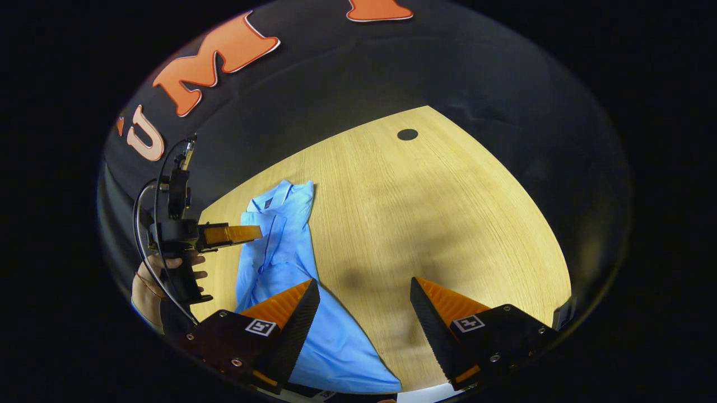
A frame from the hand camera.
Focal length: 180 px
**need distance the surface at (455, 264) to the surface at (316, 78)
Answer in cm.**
about 50.7 centimetres

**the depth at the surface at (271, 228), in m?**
about 0.364 metres

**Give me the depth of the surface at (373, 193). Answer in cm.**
about 34.3 centimetres

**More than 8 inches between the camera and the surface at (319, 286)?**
yep

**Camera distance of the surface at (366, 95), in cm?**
about 41.0 centimetres

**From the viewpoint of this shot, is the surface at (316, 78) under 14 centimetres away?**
nope

